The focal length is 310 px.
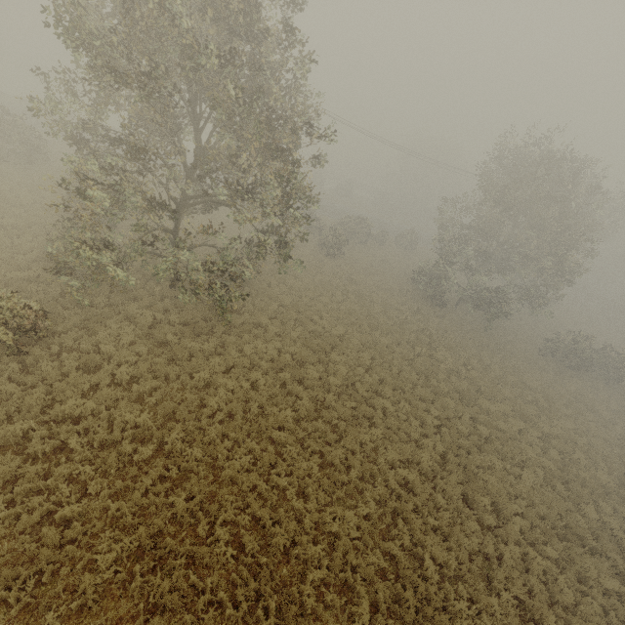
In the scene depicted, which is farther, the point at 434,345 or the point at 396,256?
the point at 396,256

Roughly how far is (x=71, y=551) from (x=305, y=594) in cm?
589

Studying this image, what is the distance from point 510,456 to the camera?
1496 cm

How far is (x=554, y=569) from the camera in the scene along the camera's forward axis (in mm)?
11086

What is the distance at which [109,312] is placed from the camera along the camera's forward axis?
13805mm

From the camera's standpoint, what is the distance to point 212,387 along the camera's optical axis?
492 inches

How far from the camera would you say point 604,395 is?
83.5 feet

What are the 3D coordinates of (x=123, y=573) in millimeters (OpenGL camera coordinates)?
(-4389, -6067, -7258)

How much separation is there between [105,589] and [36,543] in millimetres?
2003

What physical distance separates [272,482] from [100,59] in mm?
14278

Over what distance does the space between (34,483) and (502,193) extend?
29997mm

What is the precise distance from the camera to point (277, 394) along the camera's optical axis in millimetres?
12961

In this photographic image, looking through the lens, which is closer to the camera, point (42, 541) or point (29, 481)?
point (42, 541)

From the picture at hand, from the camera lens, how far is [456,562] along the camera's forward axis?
1005 cm

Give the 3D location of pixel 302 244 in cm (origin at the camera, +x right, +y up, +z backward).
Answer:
(-96, 633, -2916)

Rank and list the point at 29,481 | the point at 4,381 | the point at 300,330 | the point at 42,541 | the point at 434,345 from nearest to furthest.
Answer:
1. the point at 42,541
2. the point at 29,481
3. the point at 4,381
4. the point at 300,330
5. the point at 434,345

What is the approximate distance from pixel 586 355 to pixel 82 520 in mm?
34161

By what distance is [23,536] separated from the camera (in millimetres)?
7277

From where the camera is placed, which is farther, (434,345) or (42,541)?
(434,345)

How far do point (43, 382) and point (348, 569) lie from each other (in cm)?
1109

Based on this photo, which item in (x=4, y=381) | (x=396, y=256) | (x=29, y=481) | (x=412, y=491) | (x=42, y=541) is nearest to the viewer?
(x=42, y=541)

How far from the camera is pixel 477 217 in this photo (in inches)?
1120
